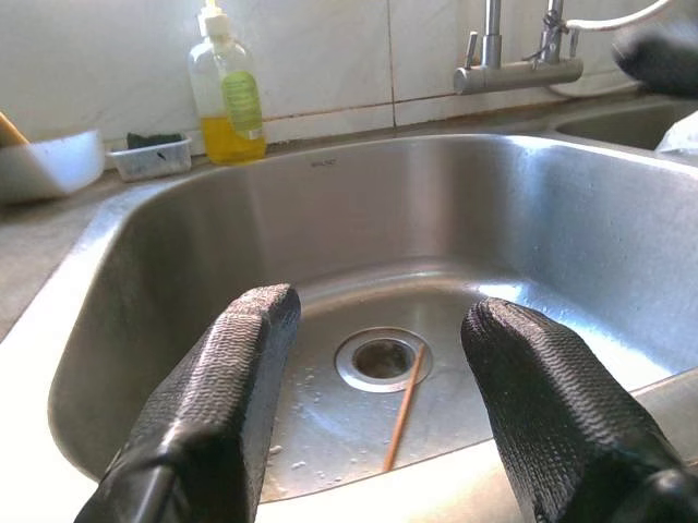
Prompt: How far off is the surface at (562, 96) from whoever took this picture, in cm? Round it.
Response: About 65cm

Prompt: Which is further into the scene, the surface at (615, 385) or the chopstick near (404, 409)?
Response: The chopstick near (404, 409)

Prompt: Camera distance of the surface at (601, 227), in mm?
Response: About 419mm

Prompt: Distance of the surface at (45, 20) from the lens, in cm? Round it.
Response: About 44cm

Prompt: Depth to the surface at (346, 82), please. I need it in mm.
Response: About 555mm

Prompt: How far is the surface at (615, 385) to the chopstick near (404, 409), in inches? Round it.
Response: About 14in

